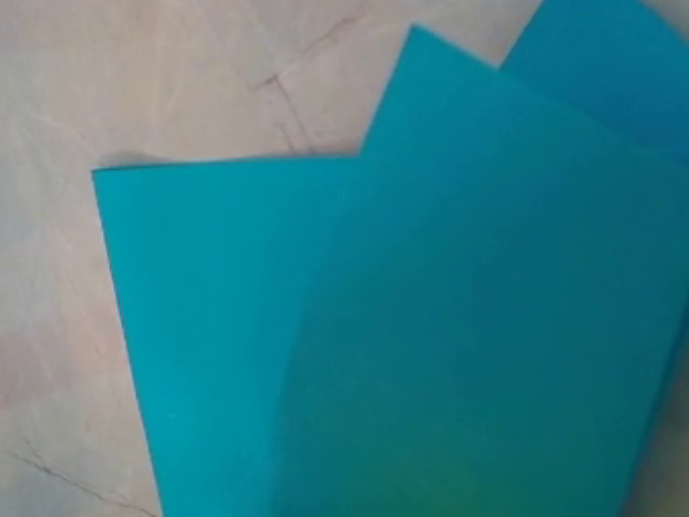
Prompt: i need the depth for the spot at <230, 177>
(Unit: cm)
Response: 7.9 centimetres or so.

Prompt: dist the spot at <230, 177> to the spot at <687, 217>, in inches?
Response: It comes to 1.7 inches.

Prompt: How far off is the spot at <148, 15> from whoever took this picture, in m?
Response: About 0.084 metres.

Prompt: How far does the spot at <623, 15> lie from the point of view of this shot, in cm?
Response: About 5.2 centimetres.

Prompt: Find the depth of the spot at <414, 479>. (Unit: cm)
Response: Roughly 7.0 centimetres from the viewpoint.

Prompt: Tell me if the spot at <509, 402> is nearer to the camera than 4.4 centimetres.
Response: No.

